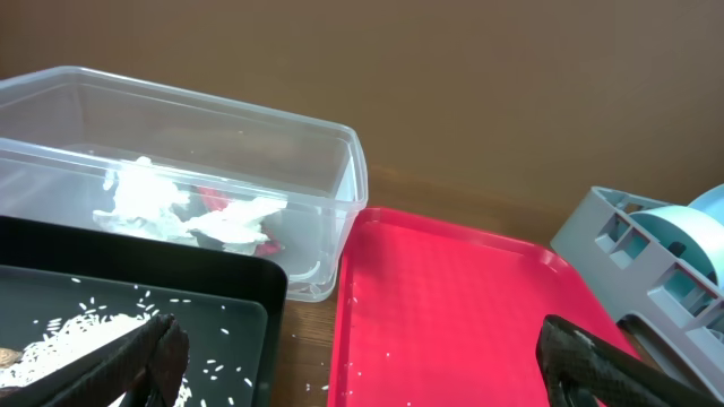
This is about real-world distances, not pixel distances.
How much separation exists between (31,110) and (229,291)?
10.49 inches

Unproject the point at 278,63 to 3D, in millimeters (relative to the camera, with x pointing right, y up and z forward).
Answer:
(-125, 210, 546)

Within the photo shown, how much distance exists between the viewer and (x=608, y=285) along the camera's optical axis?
430 mm

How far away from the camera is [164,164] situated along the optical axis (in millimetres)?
428

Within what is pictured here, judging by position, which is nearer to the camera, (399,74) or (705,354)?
(705,354)

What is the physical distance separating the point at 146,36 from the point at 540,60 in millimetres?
578

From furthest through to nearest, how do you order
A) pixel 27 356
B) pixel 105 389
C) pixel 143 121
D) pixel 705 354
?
pixel 143 121 > pixel 705 354 > pixel 27 356 > pixel 105 389

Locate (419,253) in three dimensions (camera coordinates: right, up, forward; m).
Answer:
(0.066, -0.057, 0.429)

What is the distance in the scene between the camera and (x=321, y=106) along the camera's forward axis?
0.58m

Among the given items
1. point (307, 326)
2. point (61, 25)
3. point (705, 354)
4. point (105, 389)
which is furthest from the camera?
point (61, 25)

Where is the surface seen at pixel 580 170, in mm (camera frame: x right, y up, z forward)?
(381, 61, 637)

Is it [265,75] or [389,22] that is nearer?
[389,22]

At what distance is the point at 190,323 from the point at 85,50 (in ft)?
1.62

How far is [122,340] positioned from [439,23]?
21.71 inches

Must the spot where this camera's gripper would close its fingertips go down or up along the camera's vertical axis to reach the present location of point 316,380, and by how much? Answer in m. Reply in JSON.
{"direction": "down", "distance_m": 0.094}

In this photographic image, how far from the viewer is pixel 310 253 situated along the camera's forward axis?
310mm

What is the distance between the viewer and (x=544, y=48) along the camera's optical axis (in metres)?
0.54

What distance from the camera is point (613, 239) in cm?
44.5

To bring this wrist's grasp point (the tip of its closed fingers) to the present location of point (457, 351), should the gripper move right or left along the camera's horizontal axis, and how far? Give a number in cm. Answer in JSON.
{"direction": "right", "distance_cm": 8.4}

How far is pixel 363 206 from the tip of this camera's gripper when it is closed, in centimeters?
19.3

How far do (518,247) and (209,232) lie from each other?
15.10 inches

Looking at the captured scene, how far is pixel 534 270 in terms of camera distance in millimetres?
462

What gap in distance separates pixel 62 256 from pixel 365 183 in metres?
0.24

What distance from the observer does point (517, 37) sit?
0.53 meters

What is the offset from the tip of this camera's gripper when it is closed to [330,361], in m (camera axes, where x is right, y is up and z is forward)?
(-0.024, -0.087, 0.186)

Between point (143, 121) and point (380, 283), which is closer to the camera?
point (380, 283)

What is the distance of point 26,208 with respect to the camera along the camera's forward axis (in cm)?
26.3
